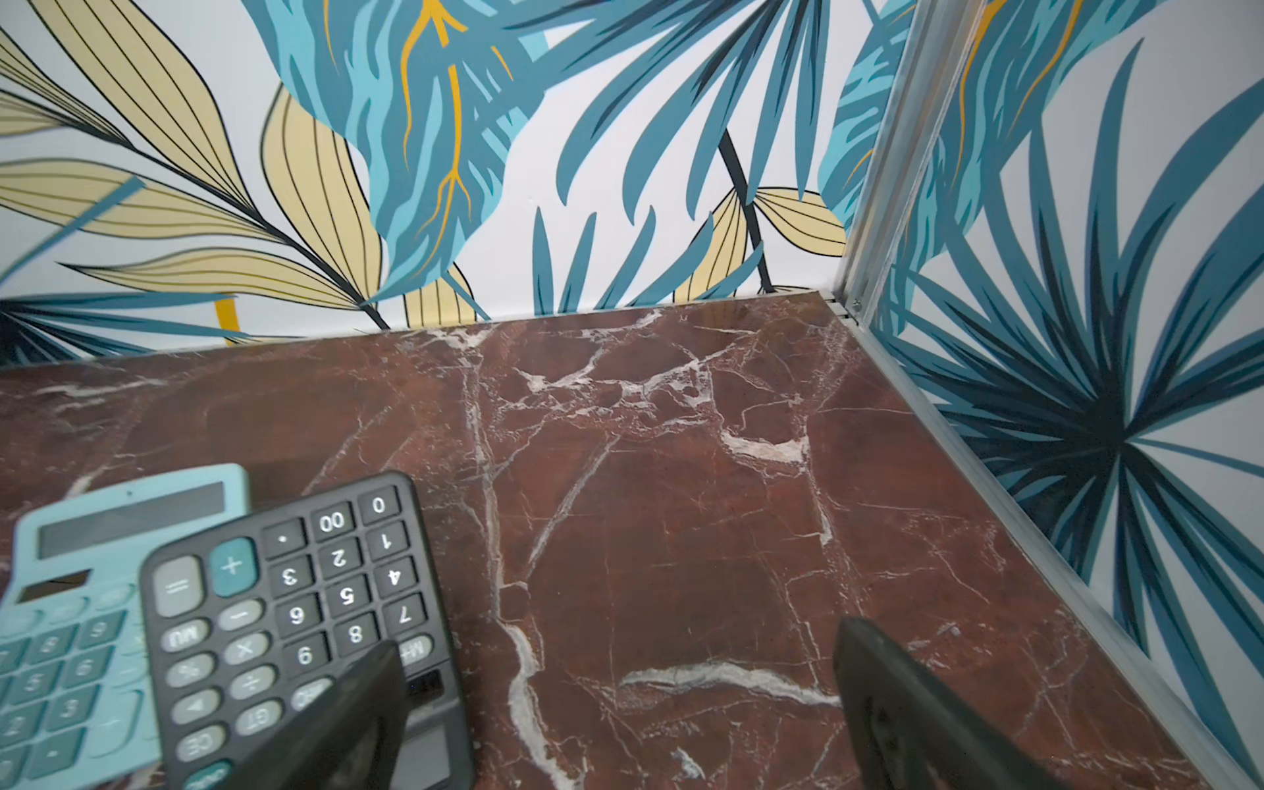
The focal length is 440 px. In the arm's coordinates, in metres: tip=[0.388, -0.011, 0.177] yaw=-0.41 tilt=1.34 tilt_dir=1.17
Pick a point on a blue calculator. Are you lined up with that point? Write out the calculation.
Blue calculator: pixel (103, 681)
Going straight down, the gripper lands: below the image
Gap right in the image: about -0.270 m
Gap up in the image: about 0.042 m
Image right, in the arm's axes = (cos(yaw), sin(yaw)) = (cos(-0.41), sin(-0.41)) = (0.917, -0.399)
Image up, in the arm's axes = (-sin(yaw), cos(yaw)) = (0.399, 0.917)
Move = gap right * image right + gap up * image up = -0.270 * (0.917, -0.399) + 0.042 * (0.399, 0.917) = (-0.231, 0.146) m
Target = tip + move = (0.388, -0.011) + (-0.231, 0.146) = (0.157, 0.135) m
Distance to move = sqrt((-0.231)^2 + 0.146^2) = 0.273 m
Lined up (within 0.02 m)? 0.273 >= 0.02, so no
